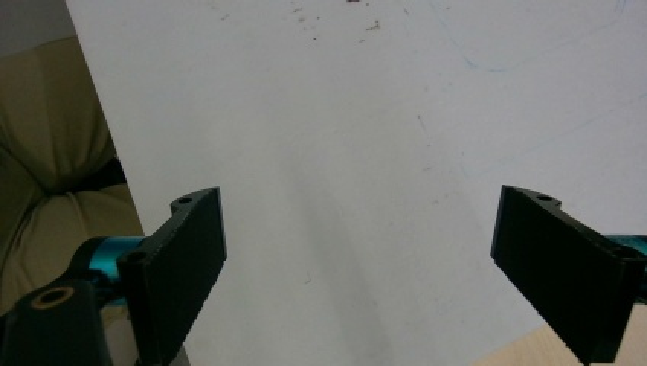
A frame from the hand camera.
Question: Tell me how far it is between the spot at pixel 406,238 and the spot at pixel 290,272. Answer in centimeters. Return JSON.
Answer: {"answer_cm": 9.4}

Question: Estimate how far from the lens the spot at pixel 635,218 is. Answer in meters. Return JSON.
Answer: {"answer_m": 0.271}

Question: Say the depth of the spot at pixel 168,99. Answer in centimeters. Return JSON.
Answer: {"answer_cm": 27.5}

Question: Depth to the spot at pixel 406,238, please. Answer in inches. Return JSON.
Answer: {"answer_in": 10.3}

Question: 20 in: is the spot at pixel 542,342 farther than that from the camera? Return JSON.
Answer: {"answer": false}

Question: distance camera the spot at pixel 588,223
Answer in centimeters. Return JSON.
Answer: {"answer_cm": 26.9}

